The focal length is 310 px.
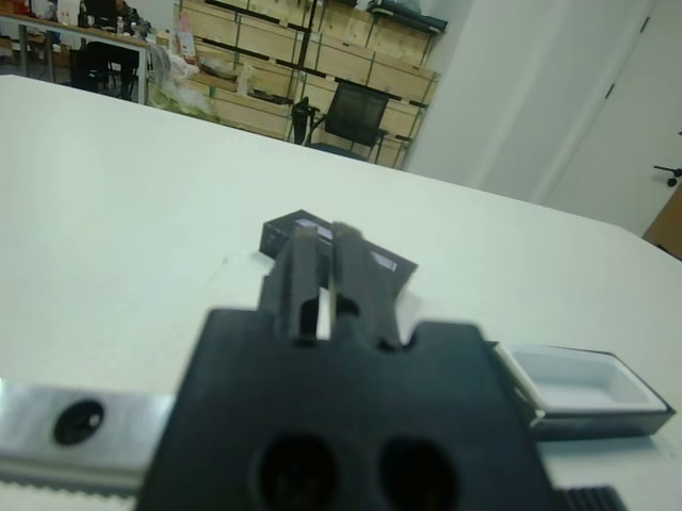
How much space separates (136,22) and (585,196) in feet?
13.515

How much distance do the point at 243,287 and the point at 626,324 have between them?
1.202ft

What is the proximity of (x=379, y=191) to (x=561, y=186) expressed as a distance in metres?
2.694

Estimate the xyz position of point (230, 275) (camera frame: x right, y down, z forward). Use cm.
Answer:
(-6.1, 1.2, 21.0)

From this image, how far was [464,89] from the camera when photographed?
224.4cm

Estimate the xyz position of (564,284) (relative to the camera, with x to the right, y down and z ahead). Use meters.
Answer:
(0.269, 0.031, 0.347)

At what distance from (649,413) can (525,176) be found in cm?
284.2

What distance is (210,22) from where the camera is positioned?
7.504ft

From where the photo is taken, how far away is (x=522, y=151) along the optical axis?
95.20 inches

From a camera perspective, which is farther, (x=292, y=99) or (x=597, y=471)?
(x=292, y=99)

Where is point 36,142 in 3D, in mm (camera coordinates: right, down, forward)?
(-293, -118, 316)

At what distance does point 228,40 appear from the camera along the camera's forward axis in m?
2.344

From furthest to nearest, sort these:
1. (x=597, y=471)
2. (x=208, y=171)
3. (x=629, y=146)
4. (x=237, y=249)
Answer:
(x=629, y=146) > (x=208, y=171) > (x=237, y=249) > (x=597, y=471)

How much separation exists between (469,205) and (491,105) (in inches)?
87.70

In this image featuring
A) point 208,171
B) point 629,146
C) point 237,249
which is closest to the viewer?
point 237,249

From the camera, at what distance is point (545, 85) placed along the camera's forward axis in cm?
221.1

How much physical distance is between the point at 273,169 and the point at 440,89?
229.6 cm

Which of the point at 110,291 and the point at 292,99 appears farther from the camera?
the point at 292,99

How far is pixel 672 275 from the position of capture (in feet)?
1.725

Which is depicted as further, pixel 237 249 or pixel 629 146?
pixel 629 146

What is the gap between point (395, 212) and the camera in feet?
1.377

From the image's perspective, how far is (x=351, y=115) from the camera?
7.205ft

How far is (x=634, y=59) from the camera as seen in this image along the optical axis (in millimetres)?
2057
